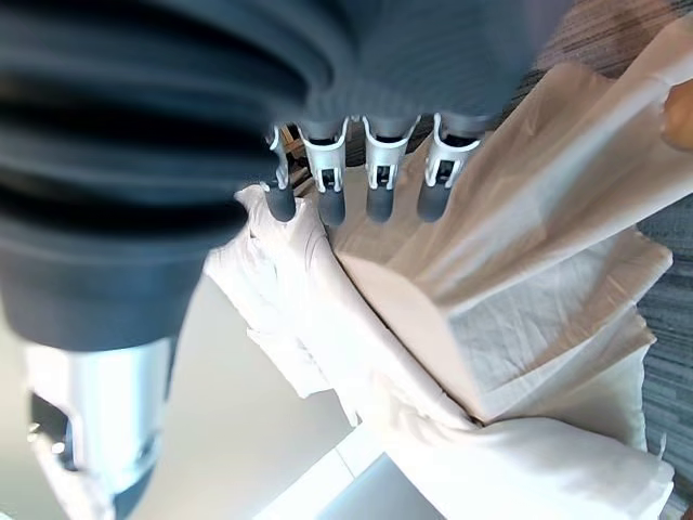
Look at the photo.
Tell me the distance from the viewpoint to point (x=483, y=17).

2.4 inches

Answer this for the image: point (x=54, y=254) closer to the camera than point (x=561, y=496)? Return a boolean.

True

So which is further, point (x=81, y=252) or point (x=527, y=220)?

Point (x=527, y=220)

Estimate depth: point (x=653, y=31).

19.0 inches

